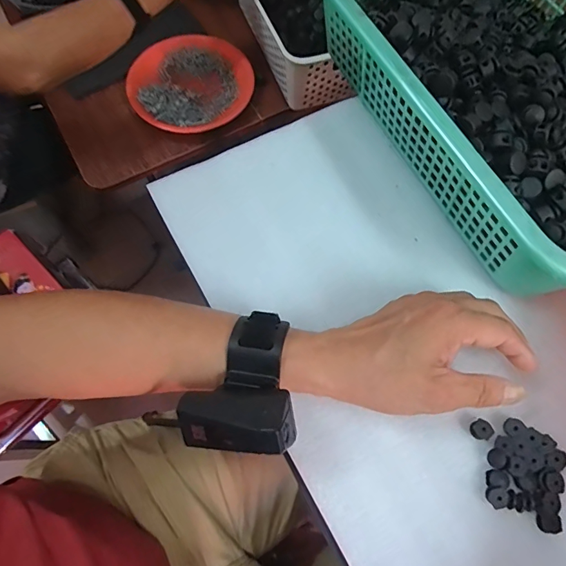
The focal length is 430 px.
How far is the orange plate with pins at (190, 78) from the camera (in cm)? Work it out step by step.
Endpoints: (125, 84), (255, 84)
Physical size ≈ 20.8 cm
Size in pixels = 255 - 125 = 130 px
Distance from the camera = focal length × physical size / size in pixels = 430 × 20.8 / 130 = 68.8 cm
